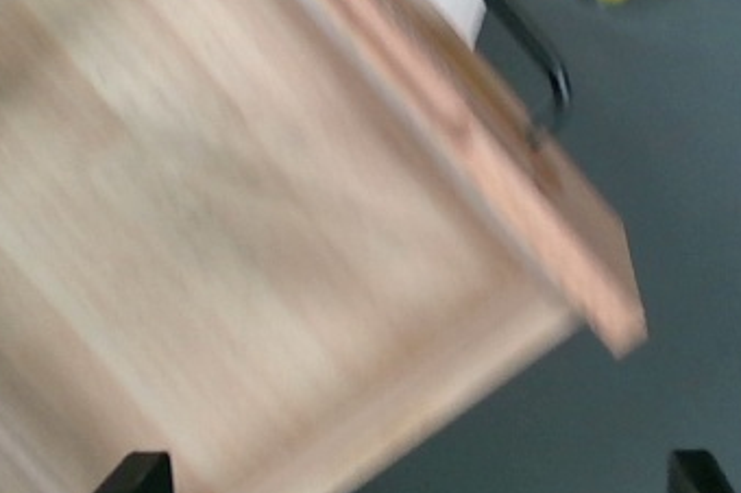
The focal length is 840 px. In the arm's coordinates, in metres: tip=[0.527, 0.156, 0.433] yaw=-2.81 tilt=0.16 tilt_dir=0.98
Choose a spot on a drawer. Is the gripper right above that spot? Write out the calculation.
Drawer: pixel (197, 221)
Spot straight below the gripper: (537, 109)
Gap right in the image ≈ -0.143 m
Gap up in the image ≈ -0.015 m
Image right, in the arm's axes = (cos(yaw), sin(yaw)) = (cos(-2.81), sin(-2.81)) = (-0.946, -0.326)
Image up, in the arm's axes = (-sin(yaw), cos(yaw)) = (0.326, -0.946)
Move = gap right · image right + gap up · image up = -0.143 · (-0.946, -0.326) + (-0.015) · (0.326, -0.946) = (0.130, 0.061) m
Target = tip + move = (0.527, 0.156) + (0.130, 0.061) = (0.657, 0.217) m
Length of the move = √(0.130² + 0.061²) = 0.144 m
Lined up (within 0.02 m)? 0.144 ≥ 0.02, so no
